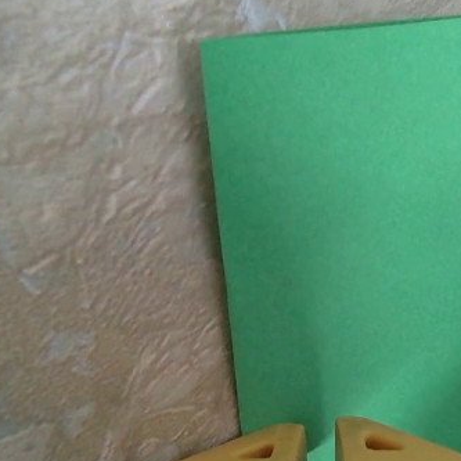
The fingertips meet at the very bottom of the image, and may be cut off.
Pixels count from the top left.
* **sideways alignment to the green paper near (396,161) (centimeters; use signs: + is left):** -1.3
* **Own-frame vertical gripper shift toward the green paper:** up
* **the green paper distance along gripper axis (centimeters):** 1.6
